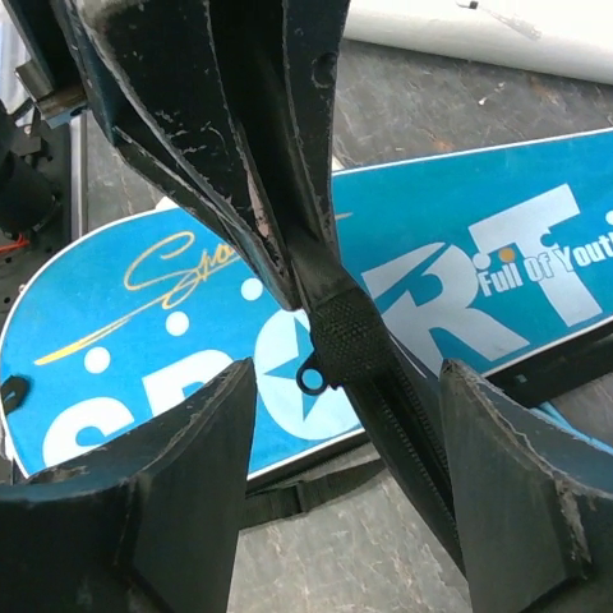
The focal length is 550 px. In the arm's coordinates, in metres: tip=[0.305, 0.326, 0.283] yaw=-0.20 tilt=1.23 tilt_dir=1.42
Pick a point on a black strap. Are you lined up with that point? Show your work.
Black strap: pixel (584, 364)
Where the gripper would land, going straight down: (350, 374)
Gap right in the image ≈ 0.134 m
Gap up in the image ≈ 0.061 m
Image right, in the arm's axes = (cos(yaw), sin(yaw)) = (cos(-0.20), sin(-0.20)) = (0.980, -0.199)
Image up, in the arm's axes = (-sin(yaw), cos(yaw)) = (0.199, 0.980)
Move = gap right × image right + gap up × image up = 0.134 × (0.980, -0.199) + 0.061 × (0.199, 0.980) = (0.143, 0.033) m
Goal = tip + move = (0.305, 0.326) + (0.143, 0.033) = (0.448, 0.359) m
Length of the move = √(0.143² + 0.033²) = 0.147 m
Lined up (within 0.02 m)? 0.147 ≥ 0.02, so no
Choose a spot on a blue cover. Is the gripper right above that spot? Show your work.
Blue cover: pixel (516, 242)
Where the gripper would land, going straight down: (350, 374)
Gap right in the image ≈ 0.094 m
Gap up in the image ≈ 0.153 m
Image right, in the arm's axes = (cos(yaw), sin(yaw)) = (cos(-0.20), sin(-0.20)) = (0.980, -0.199)
Image up, in the arm's axes = (-sin(yaw), cos(yaw)) = (0.199, 0.980)
Move = gap right × image right + gap up × image up = 0.094 × (0.980, -0.199) + 0.153 × (0.199, 0.980) = (0.123, 0.131) m
Goal = tip + move = (0.305, 0.326) + (0.123, 0.131) = (0.428, 0.457) m
Length of the move = √(0.123² + 0.131²) = 0.180 m
Lined up (within 0.02 m)? 0.180 ≥ 0.02, so no
